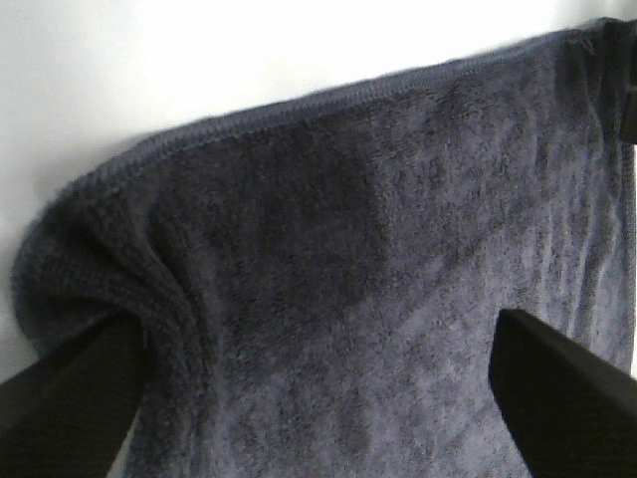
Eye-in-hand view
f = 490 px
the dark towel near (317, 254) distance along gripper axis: 39 mm
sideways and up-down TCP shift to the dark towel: right by 1 mm and up by 7 mm
